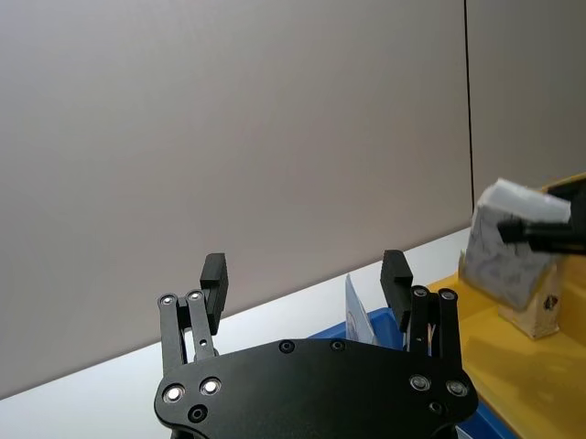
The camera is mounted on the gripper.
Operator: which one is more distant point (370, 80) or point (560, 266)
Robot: point (370, 80)
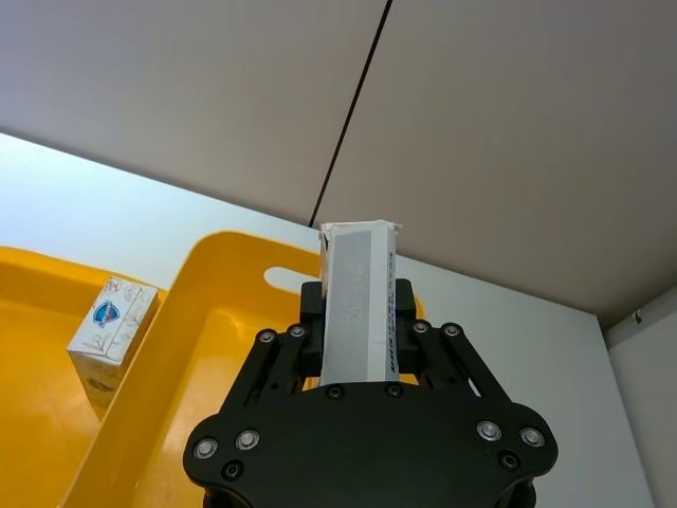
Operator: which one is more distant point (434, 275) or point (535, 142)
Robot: point (434, 275)
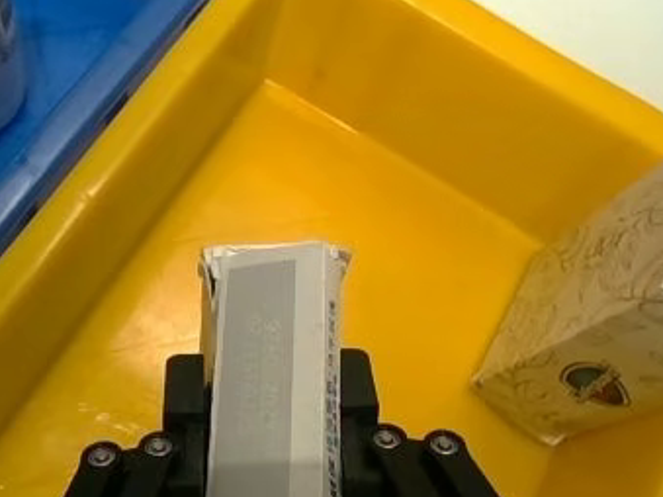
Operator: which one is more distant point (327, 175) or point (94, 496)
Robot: point (327, 175)
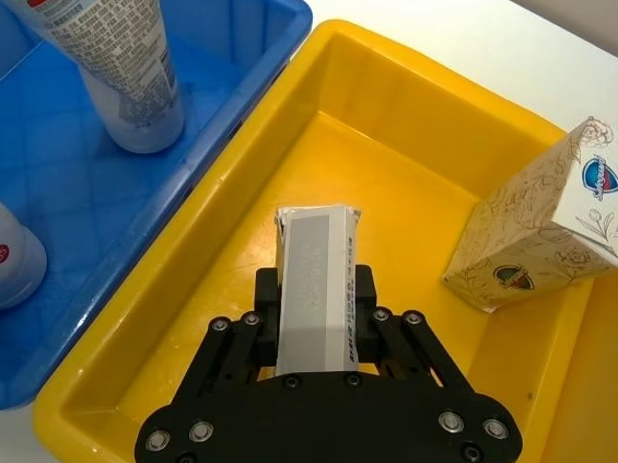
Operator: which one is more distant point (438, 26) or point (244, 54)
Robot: point (438, 26)
